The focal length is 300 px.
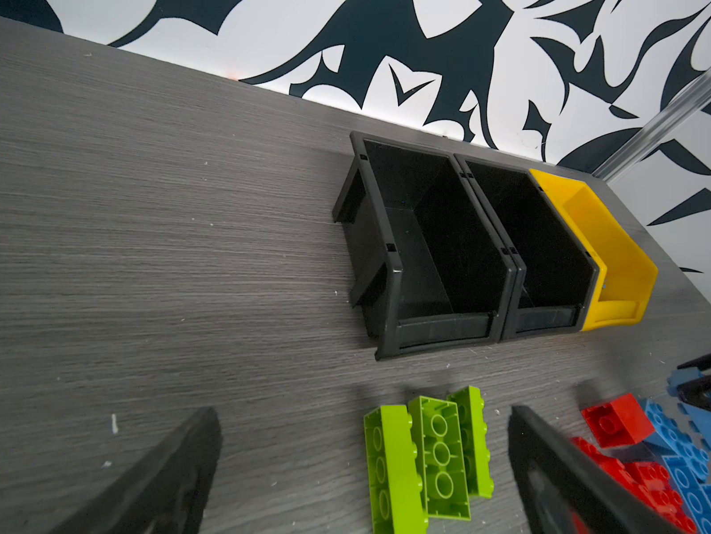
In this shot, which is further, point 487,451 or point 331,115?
point 331,115

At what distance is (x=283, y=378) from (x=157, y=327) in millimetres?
90

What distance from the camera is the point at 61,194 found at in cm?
22.7

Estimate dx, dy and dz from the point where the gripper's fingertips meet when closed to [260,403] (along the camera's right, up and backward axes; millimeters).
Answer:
(-64, -36, -103)

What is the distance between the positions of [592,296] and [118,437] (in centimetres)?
39.6

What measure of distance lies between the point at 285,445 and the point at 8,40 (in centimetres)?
44.1

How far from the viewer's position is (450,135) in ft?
1.947

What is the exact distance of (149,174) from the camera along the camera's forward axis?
26.4 centimetres

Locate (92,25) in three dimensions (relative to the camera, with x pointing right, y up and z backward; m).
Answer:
(-0.317, 0.272, -0.351)

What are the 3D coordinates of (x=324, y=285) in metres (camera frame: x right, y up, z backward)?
(-0.027, -0.015, -0.267)

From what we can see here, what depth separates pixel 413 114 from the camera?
21.29 inches

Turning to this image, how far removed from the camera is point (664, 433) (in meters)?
0.282

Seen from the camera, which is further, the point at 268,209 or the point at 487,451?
the point at 268,209

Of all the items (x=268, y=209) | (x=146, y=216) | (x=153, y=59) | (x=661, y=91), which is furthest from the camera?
(x=661, y=91)

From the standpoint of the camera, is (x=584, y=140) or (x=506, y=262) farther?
(x=584, y=140)

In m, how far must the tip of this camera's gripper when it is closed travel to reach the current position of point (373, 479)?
0.129

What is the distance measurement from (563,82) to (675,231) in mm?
433

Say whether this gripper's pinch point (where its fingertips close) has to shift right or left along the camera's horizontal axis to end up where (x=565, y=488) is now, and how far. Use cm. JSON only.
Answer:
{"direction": "right", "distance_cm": 4.8}

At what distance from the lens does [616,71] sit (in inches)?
22.40

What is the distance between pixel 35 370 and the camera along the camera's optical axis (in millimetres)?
169

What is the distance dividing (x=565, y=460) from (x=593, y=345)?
1.230 feet

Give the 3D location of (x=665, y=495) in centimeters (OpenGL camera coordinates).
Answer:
(25.5, -17.5, -24.8)

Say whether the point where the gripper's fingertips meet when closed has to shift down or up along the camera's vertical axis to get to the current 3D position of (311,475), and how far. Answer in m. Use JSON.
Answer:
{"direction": "down", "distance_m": 0.074}

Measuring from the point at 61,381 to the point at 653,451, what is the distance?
0.474 metres

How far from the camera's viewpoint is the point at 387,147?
0.281m

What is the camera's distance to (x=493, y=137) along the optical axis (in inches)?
24.64

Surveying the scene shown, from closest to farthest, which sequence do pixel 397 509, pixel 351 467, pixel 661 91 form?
pixel 397 509, pixel 351 467, pixel 661 91
